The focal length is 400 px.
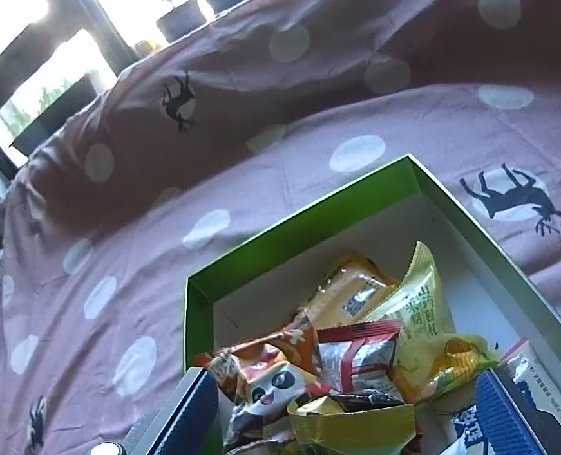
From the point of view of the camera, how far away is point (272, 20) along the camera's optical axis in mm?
580

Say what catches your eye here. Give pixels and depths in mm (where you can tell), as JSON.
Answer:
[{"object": "snack packets", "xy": [352, 405]}, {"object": "green box", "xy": [198, 302], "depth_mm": 301}]

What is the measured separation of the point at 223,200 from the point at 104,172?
0.967 feet

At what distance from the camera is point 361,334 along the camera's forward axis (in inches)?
8.26

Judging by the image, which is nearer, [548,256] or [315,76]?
[548,256]

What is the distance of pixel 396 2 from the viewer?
491 mm

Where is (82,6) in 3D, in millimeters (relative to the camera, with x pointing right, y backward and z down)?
(-643, -991, -692)

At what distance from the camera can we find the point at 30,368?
48.8 cm

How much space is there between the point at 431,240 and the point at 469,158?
0.11m

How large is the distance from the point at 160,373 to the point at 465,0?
1.887 ft

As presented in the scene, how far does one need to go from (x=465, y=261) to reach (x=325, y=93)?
14.44 inches

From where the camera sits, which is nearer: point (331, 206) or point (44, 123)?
point (331, 206)

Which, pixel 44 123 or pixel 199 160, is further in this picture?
pixel 44 123

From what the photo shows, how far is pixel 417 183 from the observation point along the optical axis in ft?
0.94

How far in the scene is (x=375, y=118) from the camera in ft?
1.55

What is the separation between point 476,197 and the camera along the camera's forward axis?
0.31 meters

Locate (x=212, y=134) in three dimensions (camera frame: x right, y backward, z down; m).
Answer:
(-0.111, -0.616, -0.147)

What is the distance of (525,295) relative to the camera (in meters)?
0.16
